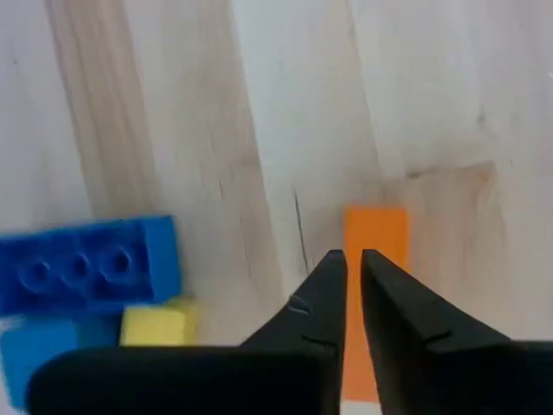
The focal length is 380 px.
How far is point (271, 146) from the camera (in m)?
0.149
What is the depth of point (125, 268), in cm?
13.5
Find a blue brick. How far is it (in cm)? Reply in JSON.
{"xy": [82, 265], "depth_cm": 13.5}
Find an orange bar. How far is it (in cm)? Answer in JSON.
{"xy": [378, 232], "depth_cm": 14.3}
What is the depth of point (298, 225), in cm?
15.0
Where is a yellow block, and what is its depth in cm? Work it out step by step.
Position in the image: (159, 326)
Opposite edges: (122, 322), (197, 320)
Size in the image = sqrt((197 - 122)^2 + (322 - 320)^2) = 75 px
Real size ≈ 2.7 cm
Depth = focal length * real size / size in the image = 380 * 2.7 / 75 = 13.7 cm
